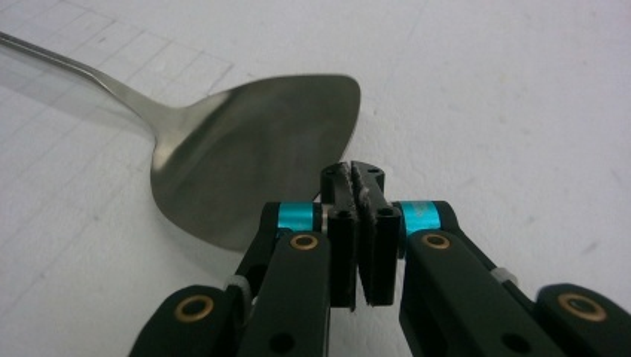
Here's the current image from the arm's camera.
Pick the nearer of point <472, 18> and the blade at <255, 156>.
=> the blade at <255, 156>
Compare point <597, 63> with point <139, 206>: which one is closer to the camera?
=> point <139, 206>
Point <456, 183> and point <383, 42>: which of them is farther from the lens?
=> point <383, 42>
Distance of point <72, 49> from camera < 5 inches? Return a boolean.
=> false
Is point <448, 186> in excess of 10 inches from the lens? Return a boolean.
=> false
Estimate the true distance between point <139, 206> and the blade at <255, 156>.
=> approximately 2 inches
